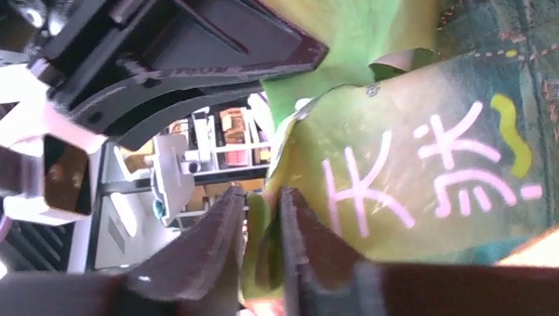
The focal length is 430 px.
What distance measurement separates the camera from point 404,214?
134 millimetres

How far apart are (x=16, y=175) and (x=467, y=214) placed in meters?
0.202

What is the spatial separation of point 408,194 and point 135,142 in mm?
163

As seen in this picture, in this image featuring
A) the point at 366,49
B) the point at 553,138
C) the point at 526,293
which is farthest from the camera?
the point at 366,49

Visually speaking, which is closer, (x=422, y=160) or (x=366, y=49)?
(x=422, y=160)

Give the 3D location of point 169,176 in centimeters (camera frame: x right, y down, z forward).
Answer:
(-26.1, 4.2, 101.8)

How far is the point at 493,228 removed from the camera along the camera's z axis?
130mm

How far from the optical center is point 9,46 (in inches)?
10.56

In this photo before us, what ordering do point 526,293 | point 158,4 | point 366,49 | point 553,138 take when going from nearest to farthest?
point 526,293 → point 553,138 → point 366,49 → point 158,4

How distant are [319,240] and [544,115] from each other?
0.082 m

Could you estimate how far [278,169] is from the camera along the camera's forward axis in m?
0.143

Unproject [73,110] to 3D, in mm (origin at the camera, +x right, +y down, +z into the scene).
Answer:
(-95, -22, 196)

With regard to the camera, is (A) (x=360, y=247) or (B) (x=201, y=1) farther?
(B) (x=201, y=1)

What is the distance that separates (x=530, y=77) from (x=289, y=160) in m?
0.077

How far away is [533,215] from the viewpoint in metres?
0.129

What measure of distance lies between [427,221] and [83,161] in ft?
0.641

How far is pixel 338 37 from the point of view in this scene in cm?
18.7

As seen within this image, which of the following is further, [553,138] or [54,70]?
[54,70]

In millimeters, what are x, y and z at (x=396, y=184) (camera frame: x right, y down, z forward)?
(36, 8, 137)

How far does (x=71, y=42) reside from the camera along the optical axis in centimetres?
19.7

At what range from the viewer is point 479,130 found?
13.3cm

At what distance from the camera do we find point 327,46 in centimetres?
18.8

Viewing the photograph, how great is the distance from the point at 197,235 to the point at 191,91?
0.455ft
